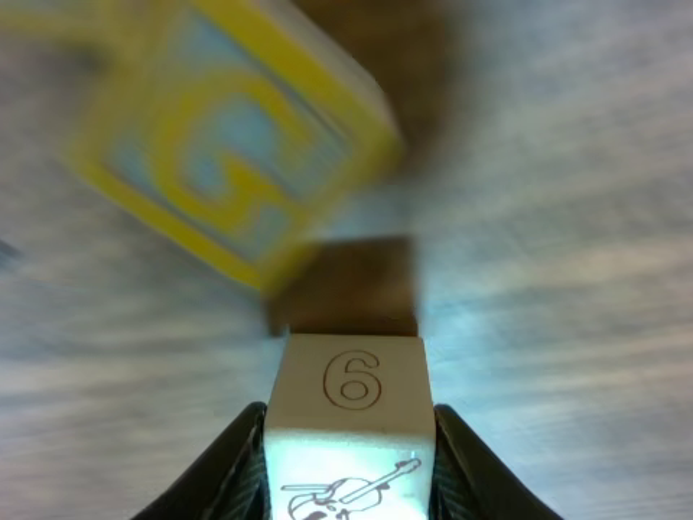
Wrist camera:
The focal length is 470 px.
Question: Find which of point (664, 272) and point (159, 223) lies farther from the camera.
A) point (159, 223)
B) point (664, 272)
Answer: B

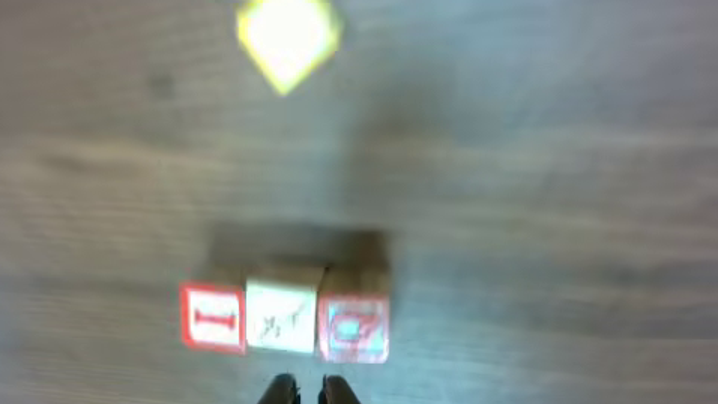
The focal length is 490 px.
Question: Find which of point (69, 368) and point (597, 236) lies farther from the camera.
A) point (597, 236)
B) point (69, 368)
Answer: B

